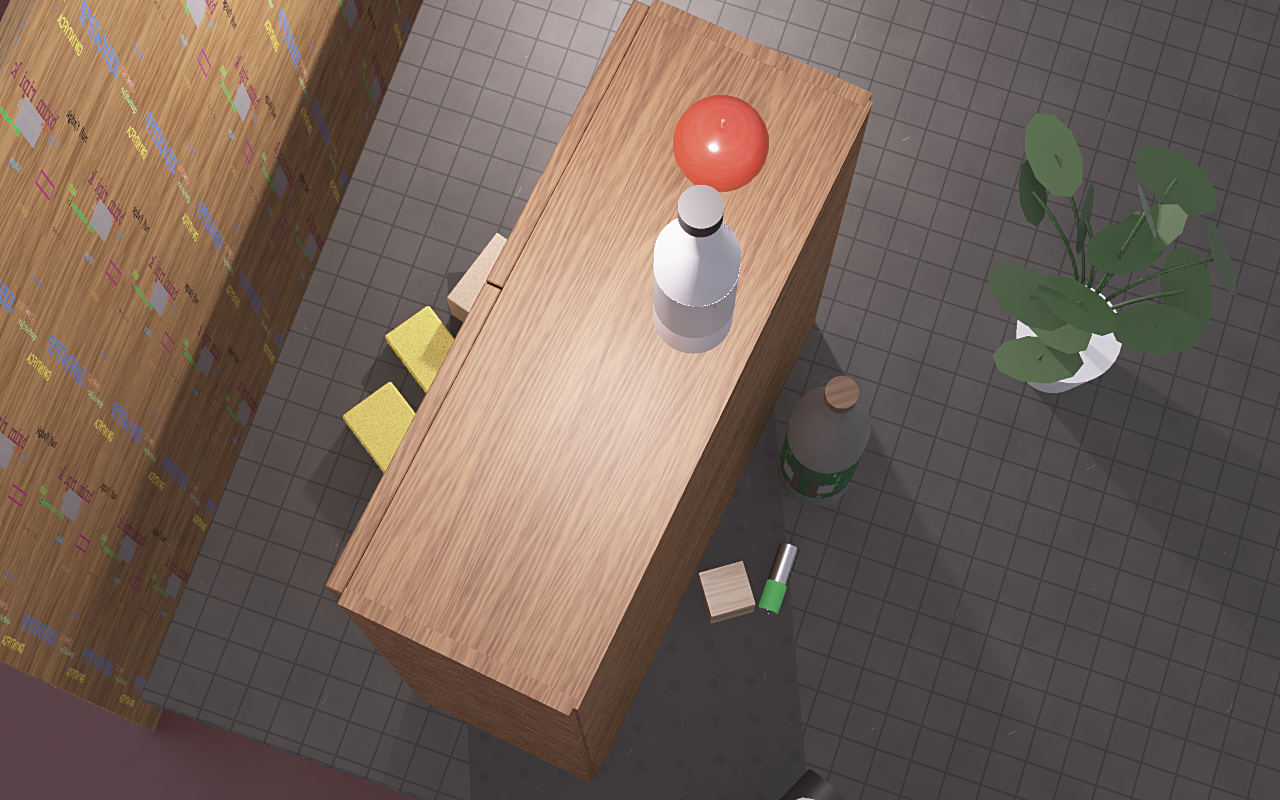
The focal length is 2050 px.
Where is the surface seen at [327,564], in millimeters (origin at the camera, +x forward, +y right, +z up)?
(2074, -317, -167)

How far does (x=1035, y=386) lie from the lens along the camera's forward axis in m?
2.109

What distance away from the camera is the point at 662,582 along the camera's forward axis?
1703 mm

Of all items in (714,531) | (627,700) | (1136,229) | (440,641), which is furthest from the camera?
(714,531)

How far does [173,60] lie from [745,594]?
0.755 meters

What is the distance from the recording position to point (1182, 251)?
1944 millimetres

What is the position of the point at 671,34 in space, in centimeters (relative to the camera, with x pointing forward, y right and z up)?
(159.9, 2.5, 28.6)

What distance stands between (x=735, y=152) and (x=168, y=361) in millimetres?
932

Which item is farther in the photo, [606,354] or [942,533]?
[942,533]

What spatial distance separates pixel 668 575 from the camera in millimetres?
1734

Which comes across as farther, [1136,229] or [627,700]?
[627,700]

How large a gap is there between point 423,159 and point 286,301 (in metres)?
0.483

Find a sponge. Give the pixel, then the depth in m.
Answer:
(421, 346), 2.107 m

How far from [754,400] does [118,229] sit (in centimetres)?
63.9

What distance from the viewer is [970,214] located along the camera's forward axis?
7.123 ft

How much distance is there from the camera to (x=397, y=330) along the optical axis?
2112 millimetres

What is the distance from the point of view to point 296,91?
2.357m

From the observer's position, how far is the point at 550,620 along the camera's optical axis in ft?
4.850

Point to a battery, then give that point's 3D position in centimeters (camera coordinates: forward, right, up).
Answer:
(778, 578), at (204.7, 13.8, -17.8)
